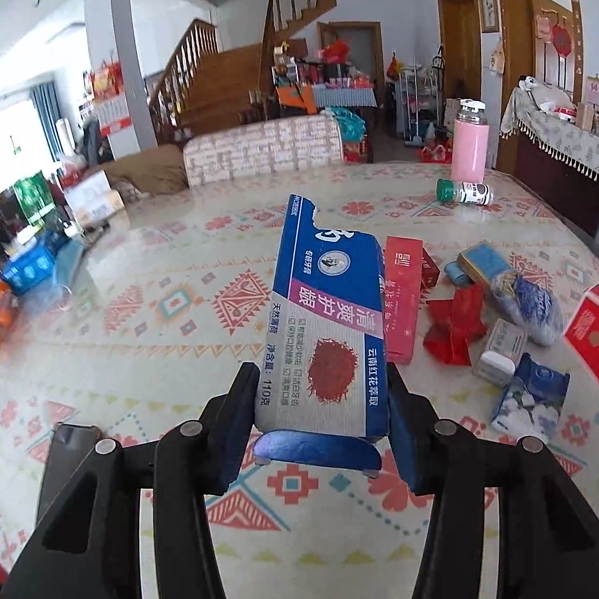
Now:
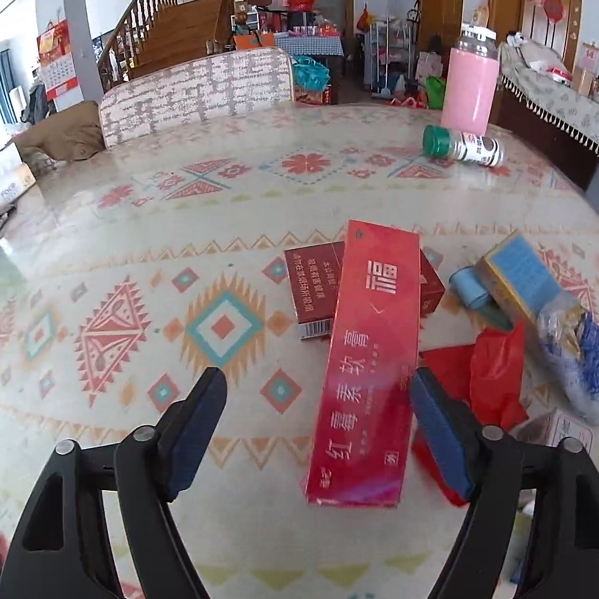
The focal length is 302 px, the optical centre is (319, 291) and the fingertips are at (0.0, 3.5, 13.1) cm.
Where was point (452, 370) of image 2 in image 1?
[442, 311]
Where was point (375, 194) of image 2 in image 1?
[403, 227]
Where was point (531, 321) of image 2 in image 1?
[487, 283]
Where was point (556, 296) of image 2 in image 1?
[504, 270]
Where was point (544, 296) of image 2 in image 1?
[498, 271]
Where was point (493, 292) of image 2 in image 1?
[469, 274]
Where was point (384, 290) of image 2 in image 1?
[403, 265]
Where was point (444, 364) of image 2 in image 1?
[438, 307]
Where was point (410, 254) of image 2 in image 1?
[417, 249]
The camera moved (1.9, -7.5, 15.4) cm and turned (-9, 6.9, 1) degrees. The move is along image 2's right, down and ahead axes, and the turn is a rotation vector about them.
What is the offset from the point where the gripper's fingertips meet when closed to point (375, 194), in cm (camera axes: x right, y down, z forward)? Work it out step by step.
Same point in image 1: (403, 227)
Lens distortion: small
With the camera's turn undone = (403, 227) rotated by (9, -6.9, -1) degrees = (366, 176)
Parallax in y = 176 - 194 = -18 px
Pixels from centre = 176 - 291 = -115 px
Depth = (focal length * move down - pixels from centre * move ahead) / parallax = (302 * (-7.5) - (-115) * 15.4) / (-18) = (-2265 - (-1771)) / (-18) = -494 / (-18) = 27.4 cm
Right of the camera: about 5.3 cm
Down from the camera: about -9.3 cm
From the fingertips = (right, down, depth) - fingertips = (5.3, -9.3, 27.4) - (0.0, 3.5, 13.1) = (5.3, -12.8, 14.3) cm
Between the fingers? no
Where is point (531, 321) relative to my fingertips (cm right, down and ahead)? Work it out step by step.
Same point in image 1: (487, 283)
Lens distortion: too large to triangulate
Depth: about 14.9 cm
Right of the camera: about 12.9 cm
Down from the camera: about 1.8 cm
From the fingertips = (right, down, depth) - fingertips = (12.9, 1.8, 14.9) - (0.0, 3.5, 13.1) = (12.9, -1.7, 1.8) cm
Between the fingers? no
